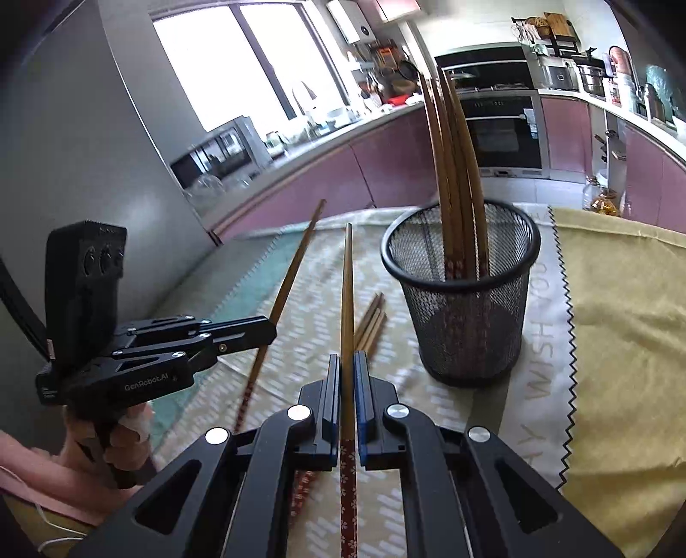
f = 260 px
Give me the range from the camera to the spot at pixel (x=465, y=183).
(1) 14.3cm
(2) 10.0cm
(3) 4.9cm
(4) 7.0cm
1
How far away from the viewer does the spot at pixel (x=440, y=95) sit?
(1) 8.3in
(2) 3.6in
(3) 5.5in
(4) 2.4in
3
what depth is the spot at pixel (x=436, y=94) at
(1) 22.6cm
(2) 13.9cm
2
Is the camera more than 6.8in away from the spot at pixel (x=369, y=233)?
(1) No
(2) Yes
2
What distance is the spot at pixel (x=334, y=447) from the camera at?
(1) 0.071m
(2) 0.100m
1
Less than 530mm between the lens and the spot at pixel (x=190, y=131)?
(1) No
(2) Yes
1
